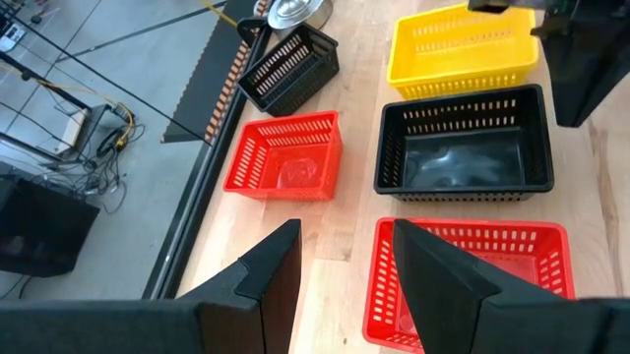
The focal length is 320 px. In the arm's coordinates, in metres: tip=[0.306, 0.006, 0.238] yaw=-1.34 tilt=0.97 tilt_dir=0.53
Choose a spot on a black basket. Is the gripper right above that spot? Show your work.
Black basket: pixel (465, 150)
Going straight down, the gripper lands at: (430, 327)
Gap right in the image ≈ 0.071 m
Gap up in the image ≈ 0.179 m
Image right, in the arm's axes = (cos(yaw), sin(yaw)) = (cos(-1.34), sin(-1.34)) = (0.229, -0.973)
Image up, in the arm's axes = (-sin(yaw), cos(yaw)) = (0.973, 0.229)
Move = gap right × image right + gap up × image up = 0.071 × (0.229, -0.973) + 0.179 × (0.973, 0.229) = (0.190, -0.028) m
New position = tip + move = (0.306, 0.006) + (0.190, -0.028) = (0.496, -0.022) m
Length of the move = √(0.190² + (-0.028)²) = 0.192 m
Lined up (within 0.02 m)? 0.192 ≥ 0.02, so no
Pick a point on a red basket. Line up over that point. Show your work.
Red basket: pixel (524, 246)
Going straight down, the gripper lands at: (430, 327)
Gap right in the image ≈ 0.092 m
Gap up in the image ≈ 0.058 m
Image right, in the arm's axes = (cos(yaw), sin(yaw)) = (cos(-1.34), sin(-1.34)) = (0.229, -0.973)
Image up, in the arm's axes = (-sin(yaw), cos(yaw)) = (0.973, 0.229)
Move = gap right × image right + gap up × image up = 0.092 × (0.229, -0.973) + 0.058 × (0.973, 0.229) = (0.078, -0.076) m
New position = tip + move = (0.306, 0.006) + (0.078, -0.076) = (0.384, -0.070) m
Length of the move = √(0.078² + (-0.076)²) = 0.109 m
Lined up before moving (within 0.02 m)? 0.109 ≥ 0.02, so no
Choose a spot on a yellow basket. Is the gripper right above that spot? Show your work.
Yellow basket: pixel (465, 50)
Going straight down, the gripper lands at: (430, 327)
Gap right in the image ≈ 0.105 m
Gap up in the image ≈ 0.328 m
Image right, in the arm's axes = (cos(yaw), sin(yaw)) = (cos(-1.34), sin(-1.34)) = (0.229, -0.973)
Image up, in the arm's axes = (-sin(yaw), cos(yaw)) = (0.973, 0.229)
Move = gap right × image right + gap up × image up = 0.105 × (0.229, -0.973) + 0.328 × (0.973, 0.229) = (0.343, -0.027) m
New position = tip + move = (0.306, 0.006) + (0.343, -0.027) = (0.649, -0.021) m
Length of the move = √(0.343² + (-0.027)²) = 0.344 m
Lined up (within 0.02 m)? 0.344 ≥ 0.02, so no
